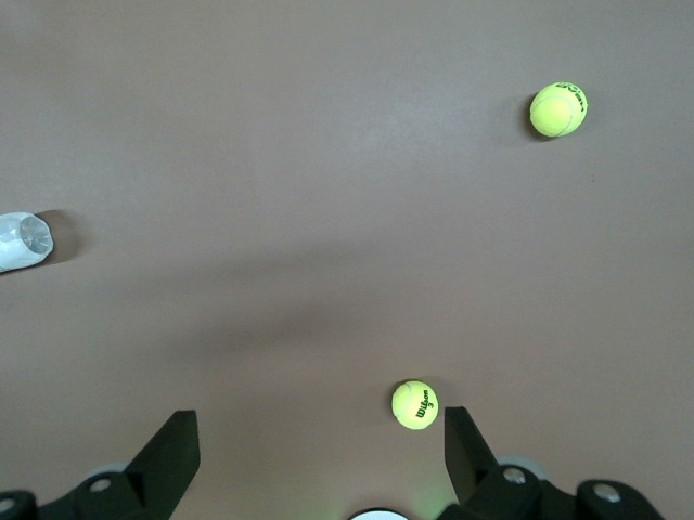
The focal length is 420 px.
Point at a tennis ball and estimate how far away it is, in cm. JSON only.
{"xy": [560, 105], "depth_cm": 52.2}
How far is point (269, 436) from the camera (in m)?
0.677
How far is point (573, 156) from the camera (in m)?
0.584
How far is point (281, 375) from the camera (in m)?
0.656
